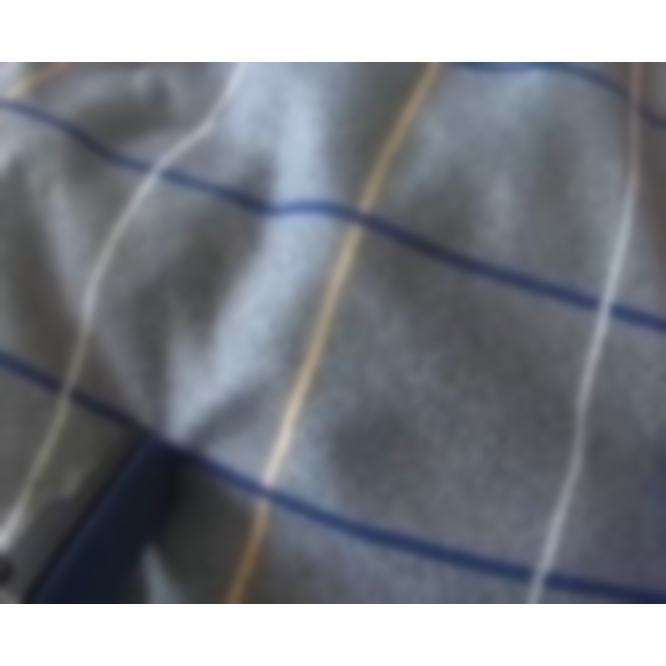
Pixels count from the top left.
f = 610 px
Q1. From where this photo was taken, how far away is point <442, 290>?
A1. Around 10.5 centimetres.

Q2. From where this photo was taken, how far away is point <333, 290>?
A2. Around 10.5 centimetres.

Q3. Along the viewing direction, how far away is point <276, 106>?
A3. Around 12.7 centimetres.

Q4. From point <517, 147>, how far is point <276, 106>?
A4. Around 5.3 centimetres.

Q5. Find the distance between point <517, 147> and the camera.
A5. Around 11.5 centimetres.

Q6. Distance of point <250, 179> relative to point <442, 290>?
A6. Around 4.4 centimetres.

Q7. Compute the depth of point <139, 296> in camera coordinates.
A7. Around 10.8 centimetres.

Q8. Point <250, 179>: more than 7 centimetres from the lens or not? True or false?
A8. True.

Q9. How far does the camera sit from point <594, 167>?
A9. Around 11.2 centimetres.

